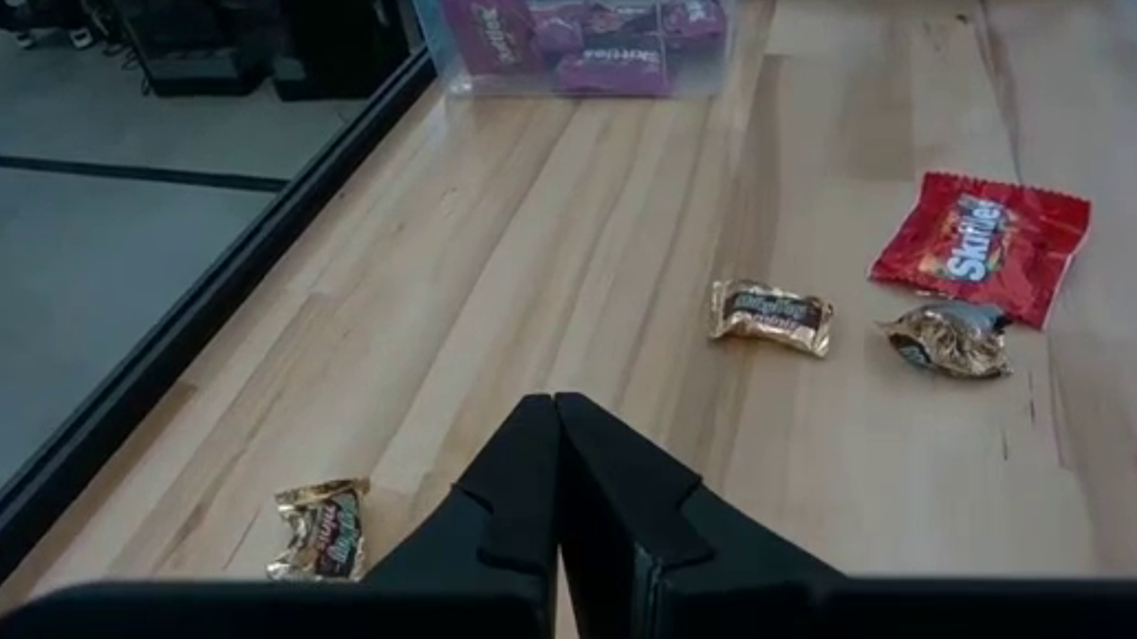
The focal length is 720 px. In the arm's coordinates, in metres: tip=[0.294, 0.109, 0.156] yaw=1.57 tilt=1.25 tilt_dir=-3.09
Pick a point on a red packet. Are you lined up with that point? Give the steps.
Red packet: pixel (988, 241)
Spot straight below the gripper: below the image
Error right in the image ~ 0.203 m
Error up in the image ~ 0.198 m
Image right, in the arm's axes = (cos(yaw), sin(yaw)) = (cos(1.57), sin(1.57)) = (0.001, 1.000)
Image up, in the arm's axes = (-sin(yaw), cos(yaw)) = (-1.000, 0.001)
Move = error right * image right + error up * image up = 0.203 * (0.001, 1.000) + 0.198 * (-1.000, 0.001) = (-0.198, 0.203) m
Target = tip + move = (0.294, 0.109) + (-0.198, 0.203) = (0.096, 0.312) m
Distance to move = sqrt((-0.198)**2 + 0.203**2) = 0.284 m
Lined up (within 0.02 m)? 0.284 >= 0.02, so no
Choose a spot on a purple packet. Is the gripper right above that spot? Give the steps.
Purple packet: pixel (611, 69)
Spot straight below the gripper: below the image
Error right in the image ~ 0.062 m
Error up in the image ~ 0.413 m
Image right, in the arm's axes = (cos(yaw), sin(yaw)) = (cos(1.57), sin(1.57)) = (0.001, 1.000)
Image up, in the arm's axes = (-sin(yaw), cos(yaw)) = (-1.000, 0.001)
Move = error right * image right + error up * image up = 0.062 * (0.001, 1.000) + 0.413 * (-1.000, 0.001) = (-0.413, 0.062) m
Target = tip + move = (0.294, 0.109) + (-0.413, 0.062) = (-0.119, 0.171) m
Distance to move = sqrt((-0.413)**2 + 0.062**2) = 0.418 m
Lined up (within 0.02 m)? 0.418 >= 0.02, so no
